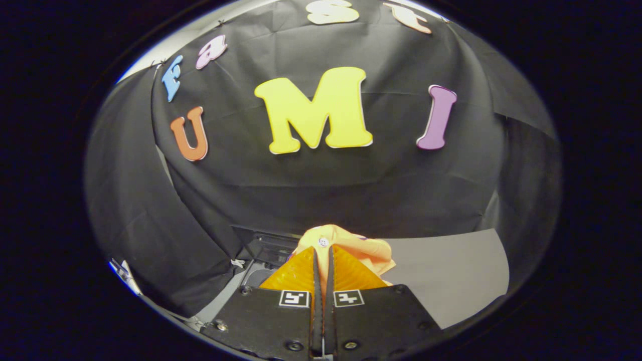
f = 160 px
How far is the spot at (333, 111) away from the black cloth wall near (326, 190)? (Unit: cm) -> 35.5 centimeters.
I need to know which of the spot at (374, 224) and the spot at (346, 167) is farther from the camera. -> The spot at (374, 224).
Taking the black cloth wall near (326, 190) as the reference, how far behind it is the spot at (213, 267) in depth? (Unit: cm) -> 22.7 centimeters.
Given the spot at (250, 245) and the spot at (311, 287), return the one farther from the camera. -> The spot at (250, 245).
